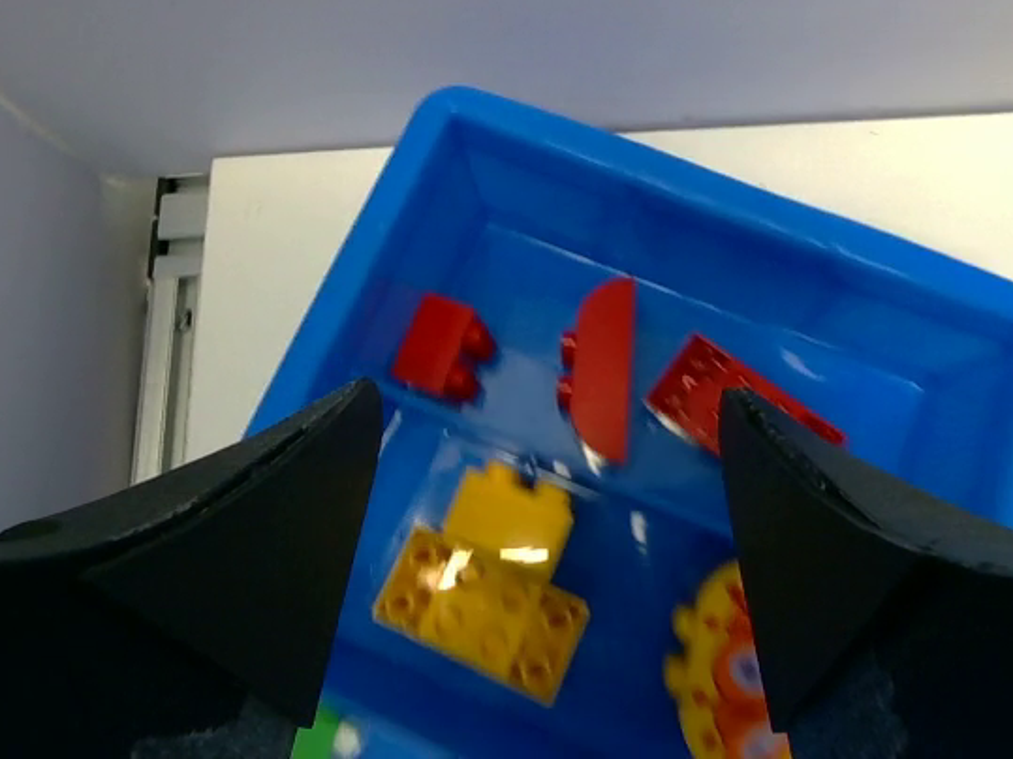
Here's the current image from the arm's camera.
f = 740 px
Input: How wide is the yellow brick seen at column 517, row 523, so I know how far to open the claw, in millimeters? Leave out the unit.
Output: 20
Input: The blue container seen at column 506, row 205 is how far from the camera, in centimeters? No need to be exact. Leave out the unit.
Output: 27
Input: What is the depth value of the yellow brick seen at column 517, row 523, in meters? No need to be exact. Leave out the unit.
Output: 0.20
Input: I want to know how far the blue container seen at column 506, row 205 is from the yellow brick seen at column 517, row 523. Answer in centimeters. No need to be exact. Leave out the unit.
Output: 12
